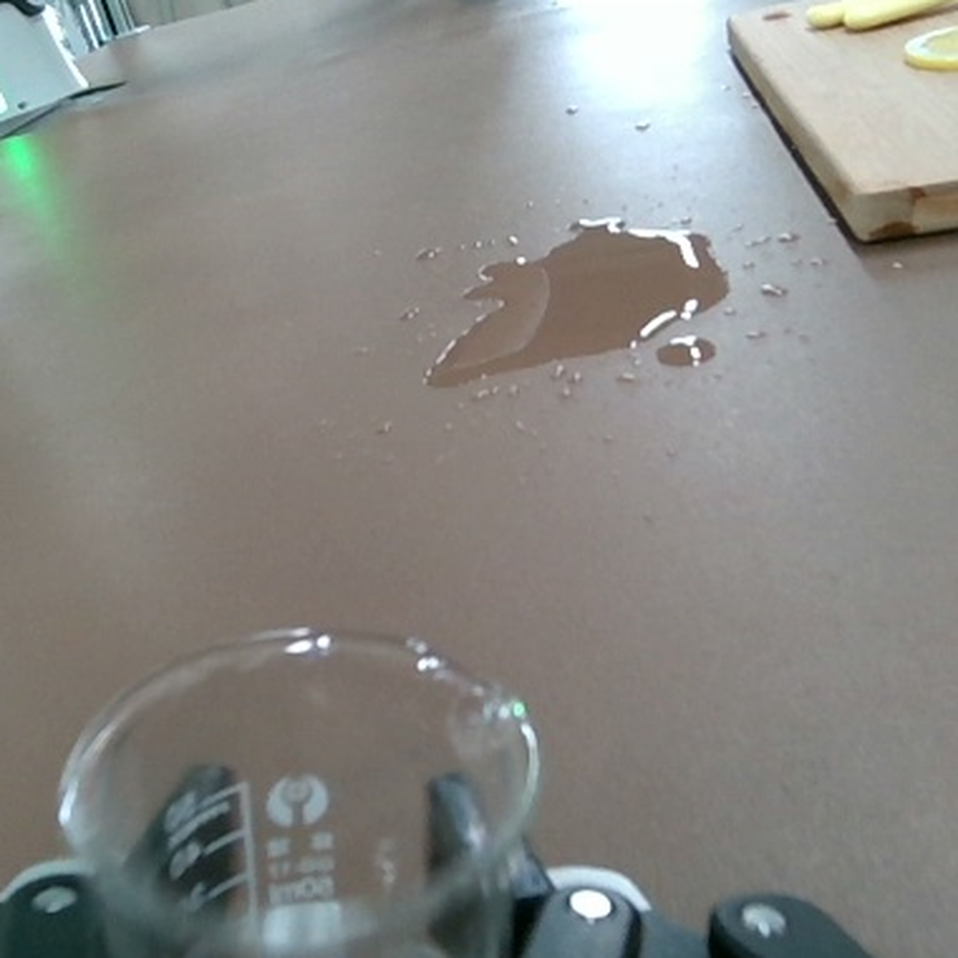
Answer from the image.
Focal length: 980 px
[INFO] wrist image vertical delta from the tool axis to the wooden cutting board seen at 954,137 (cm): up: 15.1
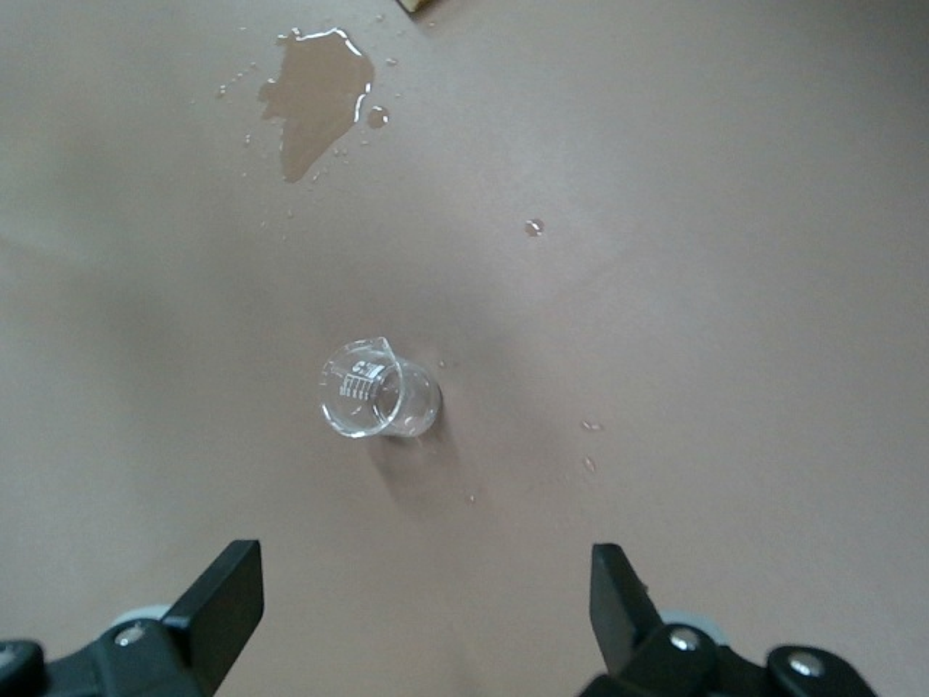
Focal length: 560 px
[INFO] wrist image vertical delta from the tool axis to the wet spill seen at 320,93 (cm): up: 22.1
